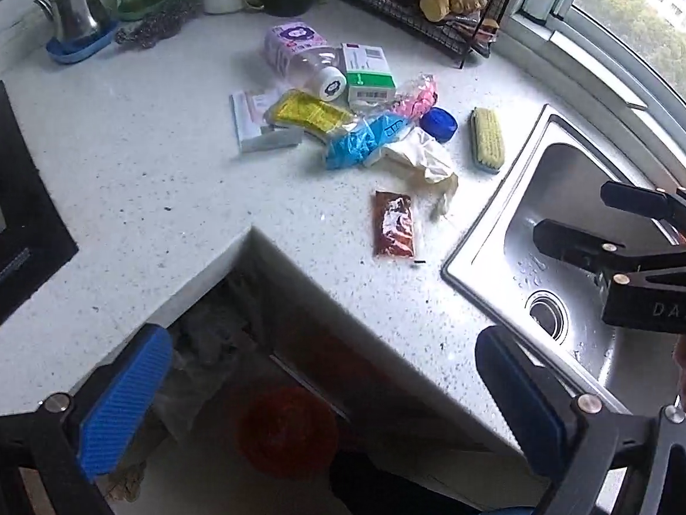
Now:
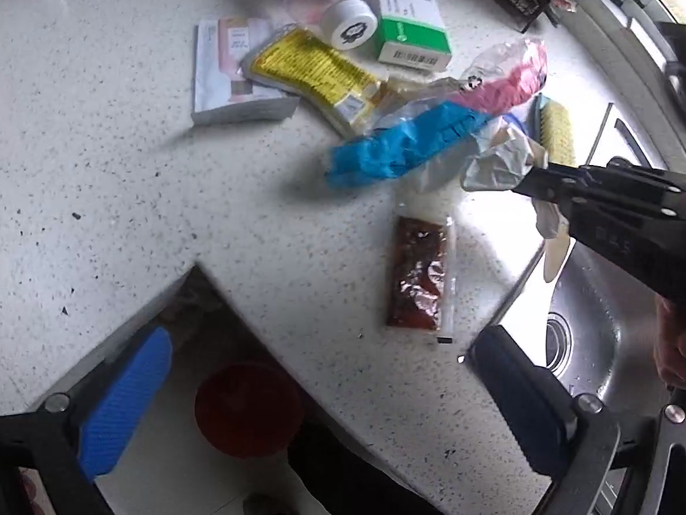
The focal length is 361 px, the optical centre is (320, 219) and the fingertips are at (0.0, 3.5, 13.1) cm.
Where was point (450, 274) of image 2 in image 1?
[417, 222]
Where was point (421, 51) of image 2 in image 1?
[374, 89]
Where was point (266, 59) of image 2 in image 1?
[280, 111]
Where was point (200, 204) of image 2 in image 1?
[251, 194]
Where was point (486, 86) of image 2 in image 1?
[405, 102]
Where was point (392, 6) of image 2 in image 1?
[353, 65]
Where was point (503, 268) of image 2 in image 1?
[456, 219]
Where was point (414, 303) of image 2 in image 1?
[394, 240]
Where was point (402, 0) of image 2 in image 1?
[361, 60]
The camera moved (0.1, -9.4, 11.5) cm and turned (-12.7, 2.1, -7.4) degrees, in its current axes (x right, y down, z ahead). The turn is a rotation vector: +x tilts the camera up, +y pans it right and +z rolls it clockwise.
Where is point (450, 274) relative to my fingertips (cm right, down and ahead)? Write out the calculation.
Match in image 1: (417, 222)
Lens distortion: small
With the camera's turn undone = (417, 222) rotated by (12.7, -2.1, 7.4) degrees = (409, 153)
Parallax in y = 153 − 274 = -121 px
Pixels from centre = 153 − 219 = -66 px
Depth = (focal length × move down − pixels from centre × move ahead) / parallax = (361 × (-9.4) − (-66) × 11.5) / (-121) = (-3393.4 − (-759)) / (-121) = -2634.4 / (-121) = 21.8 cm
Right of the camera ≈ 8.3 cm
Down from the camera ≈ 3.5 cm
From the fingertips = (right, down, depth) − fingertips = (8.3, 3.5, 21.8) − (0.0, 3.5, 13.1) = (8.3, 0.0, 8.7) cm
Between the fingers? no
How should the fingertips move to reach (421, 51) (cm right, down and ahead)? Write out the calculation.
Match in image 1: (374, 89)
Lens distortion: too large to triangulate
Depth ≈ 24.3 cm
Right of the camera ≈ 7.6 cm
Down from the camera ≈ -12.7 cm
From the fingertips = (right, down, depth) − fingertips = (7.6, -12.7, 24.3) − (0.0, 3.5, 13.1) = (7.6, -16.2, 11.2) cm
Between the fingers? no
